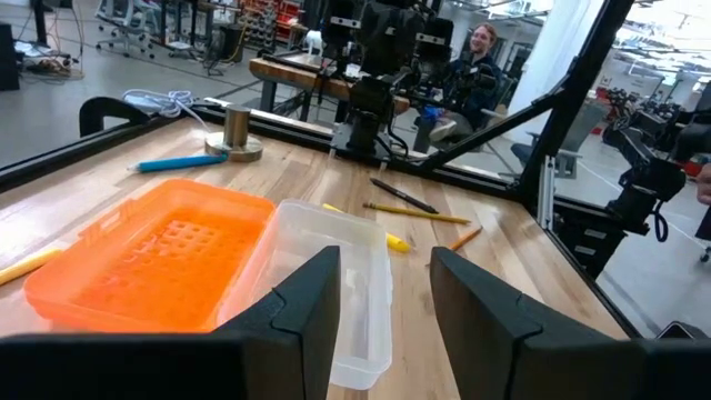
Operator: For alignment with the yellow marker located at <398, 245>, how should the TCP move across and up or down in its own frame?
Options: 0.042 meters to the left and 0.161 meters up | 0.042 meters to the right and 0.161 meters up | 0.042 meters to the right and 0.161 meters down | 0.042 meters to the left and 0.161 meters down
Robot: 0.042 meters to the right and 0.161 meters down
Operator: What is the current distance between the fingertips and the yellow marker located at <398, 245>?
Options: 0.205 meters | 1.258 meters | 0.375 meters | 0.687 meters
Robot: 0.375 meters
